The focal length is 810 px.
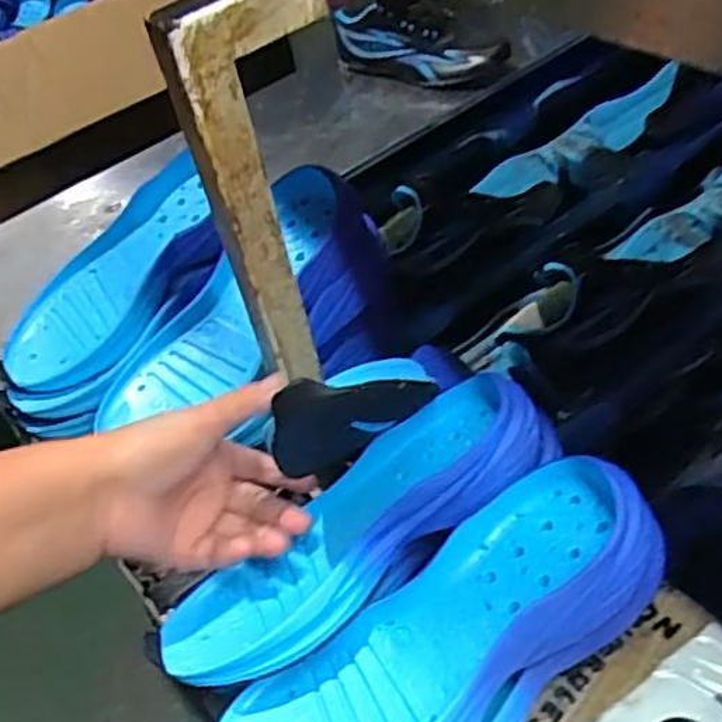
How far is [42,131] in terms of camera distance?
1.154 metres

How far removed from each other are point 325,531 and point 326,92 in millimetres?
702

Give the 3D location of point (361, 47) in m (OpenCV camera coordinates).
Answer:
(0.001, -0.377, 0.978)

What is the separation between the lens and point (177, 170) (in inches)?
24.14

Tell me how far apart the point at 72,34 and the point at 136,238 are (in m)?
0.714

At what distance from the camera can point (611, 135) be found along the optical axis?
941 mm

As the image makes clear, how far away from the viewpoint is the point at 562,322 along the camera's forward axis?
2.157 ft

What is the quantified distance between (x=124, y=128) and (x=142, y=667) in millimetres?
804

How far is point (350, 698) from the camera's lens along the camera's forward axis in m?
0.407

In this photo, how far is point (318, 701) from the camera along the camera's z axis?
41.1 cm

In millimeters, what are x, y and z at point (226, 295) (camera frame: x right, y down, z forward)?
(-92, -45, 560)

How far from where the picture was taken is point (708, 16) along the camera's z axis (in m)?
0.902

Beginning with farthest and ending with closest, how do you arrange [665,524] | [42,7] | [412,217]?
[42,7], [412,217], [665,524]

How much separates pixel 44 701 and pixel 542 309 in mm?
1040

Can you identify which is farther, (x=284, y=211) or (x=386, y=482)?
(x=284, y=211)

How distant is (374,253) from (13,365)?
278 mm

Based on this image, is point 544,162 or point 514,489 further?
point 544,162

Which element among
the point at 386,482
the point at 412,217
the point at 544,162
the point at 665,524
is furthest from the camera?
the point at 544,162

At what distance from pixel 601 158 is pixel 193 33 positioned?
0.641 m

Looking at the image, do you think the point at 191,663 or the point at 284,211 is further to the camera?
the point at 284,211

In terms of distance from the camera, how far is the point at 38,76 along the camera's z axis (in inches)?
45.84

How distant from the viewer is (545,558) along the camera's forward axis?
1.315 feet

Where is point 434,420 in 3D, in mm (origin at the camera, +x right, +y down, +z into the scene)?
(43, 35, 477)
